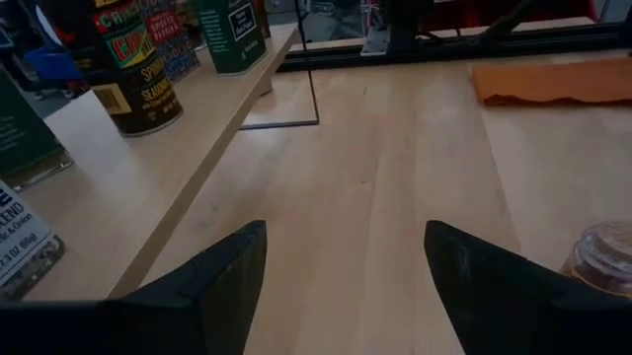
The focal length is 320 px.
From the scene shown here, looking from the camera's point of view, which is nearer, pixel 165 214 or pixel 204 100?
pixel 165 214

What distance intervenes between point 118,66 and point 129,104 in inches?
0.99

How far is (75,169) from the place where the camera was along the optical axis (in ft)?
0.69

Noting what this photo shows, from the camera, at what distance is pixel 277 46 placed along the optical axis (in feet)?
1.12

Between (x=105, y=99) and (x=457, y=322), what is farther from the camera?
(x=105, y=99)

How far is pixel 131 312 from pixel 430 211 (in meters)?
0.32

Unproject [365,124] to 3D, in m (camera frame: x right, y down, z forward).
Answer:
(0.071, -0.085, 0.479)

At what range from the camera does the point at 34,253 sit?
0.457 feet

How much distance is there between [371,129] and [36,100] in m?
4.40

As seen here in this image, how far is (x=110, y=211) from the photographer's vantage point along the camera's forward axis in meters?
0.17

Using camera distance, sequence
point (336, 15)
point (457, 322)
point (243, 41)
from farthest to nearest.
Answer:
point (336, 15)
point (243, 41)
point (457, 322)

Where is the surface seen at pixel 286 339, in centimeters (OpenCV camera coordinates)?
(-2.5, 12.6, 25.4)

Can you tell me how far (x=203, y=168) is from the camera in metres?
0.20

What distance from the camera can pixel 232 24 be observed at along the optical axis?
273 mm

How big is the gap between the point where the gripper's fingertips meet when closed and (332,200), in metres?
0.26

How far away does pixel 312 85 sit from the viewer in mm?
612

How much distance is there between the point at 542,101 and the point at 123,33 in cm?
49.3

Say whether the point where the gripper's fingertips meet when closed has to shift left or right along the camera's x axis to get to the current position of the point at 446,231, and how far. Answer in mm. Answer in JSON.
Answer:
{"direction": "right", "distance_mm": 28}

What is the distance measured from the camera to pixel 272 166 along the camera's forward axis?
43.8cm

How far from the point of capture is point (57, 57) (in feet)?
8.83

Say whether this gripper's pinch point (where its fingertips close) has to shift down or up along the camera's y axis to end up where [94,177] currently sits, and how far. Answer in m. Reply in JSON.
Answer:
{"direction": "up", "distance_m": 0.021}

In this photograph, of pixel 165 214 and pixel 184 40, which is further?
pixel 184 40

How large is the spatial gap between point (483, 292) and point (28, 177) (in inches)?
9.90

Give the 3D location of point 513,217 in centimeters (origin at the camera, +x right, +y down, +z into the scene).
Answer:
(19.0, 3.5, 30.7)

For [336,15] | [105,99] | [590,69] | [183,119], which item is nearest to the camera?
[105,99]

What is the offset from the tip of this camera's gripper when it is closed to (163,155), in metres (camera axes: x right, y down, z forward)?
(-0.110, -0.036, 0.096)

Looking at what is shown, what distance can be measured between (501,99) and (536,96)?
0.04 m
